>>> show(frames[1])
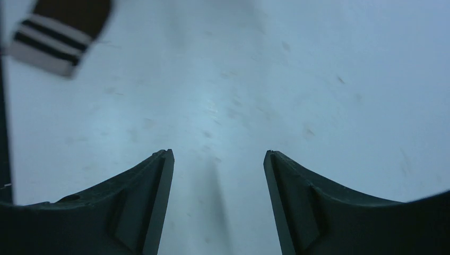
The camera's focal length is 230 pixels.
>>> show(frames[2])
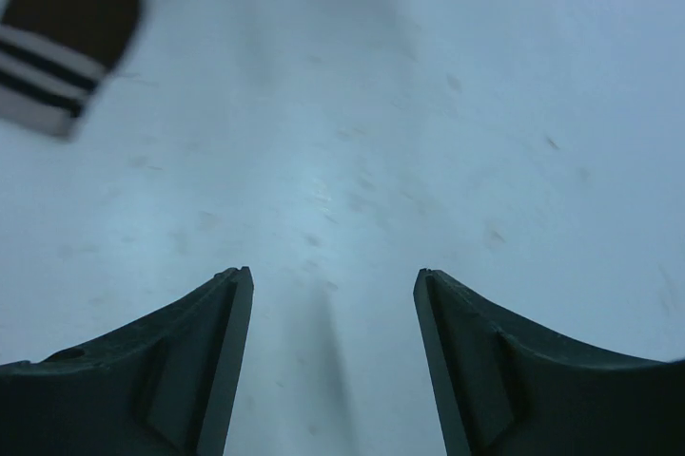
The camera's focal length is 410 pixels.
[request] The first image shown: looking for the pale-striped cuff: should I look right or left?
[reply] Left.
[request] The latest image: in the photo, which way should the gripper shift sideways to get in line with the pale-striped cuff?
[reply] Left.
